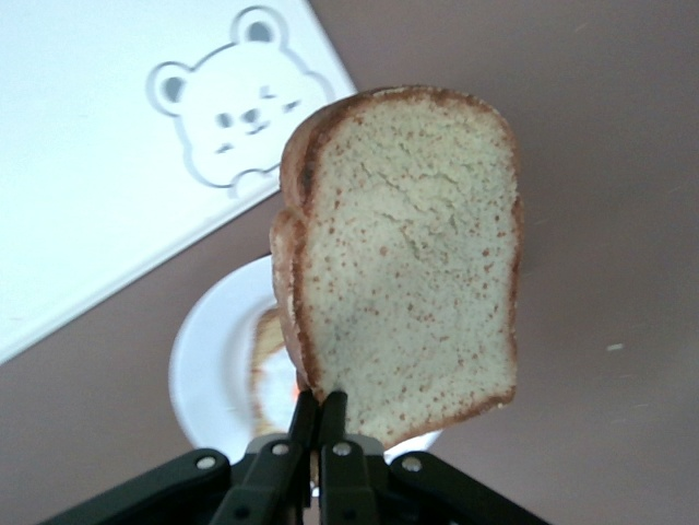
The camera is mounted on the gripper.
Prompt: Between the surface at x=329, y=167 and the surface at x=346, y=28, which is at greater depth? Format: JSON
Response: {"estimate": "surface at x=346, y=28"}

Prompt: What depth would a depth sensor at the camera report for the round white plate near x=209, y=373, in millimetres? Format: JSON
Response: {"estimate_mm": 330}

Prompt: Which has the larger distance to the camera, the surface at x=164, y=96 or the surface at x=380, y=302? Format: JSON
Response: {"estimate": "surface at x=164, y=96"}

